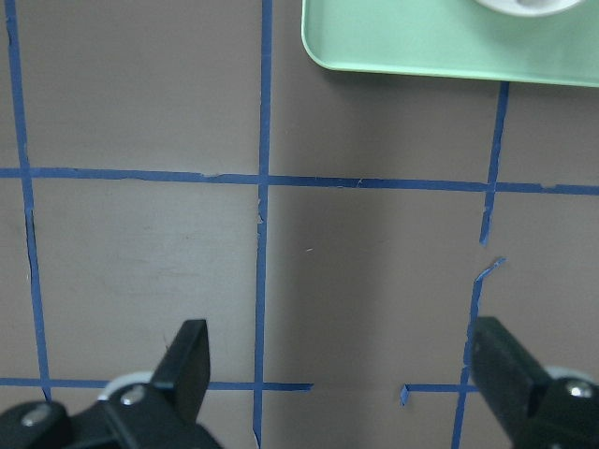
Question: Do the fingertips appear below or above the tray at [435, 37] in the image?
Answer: below

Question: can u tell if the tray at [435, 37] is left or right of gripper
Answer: right

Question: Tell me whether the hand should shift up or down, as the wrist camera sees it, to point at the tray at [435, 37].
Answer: up

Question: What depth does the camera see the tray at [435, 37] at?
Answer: roughly 17 in

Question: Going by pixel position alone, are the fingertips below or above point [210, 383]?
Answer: above

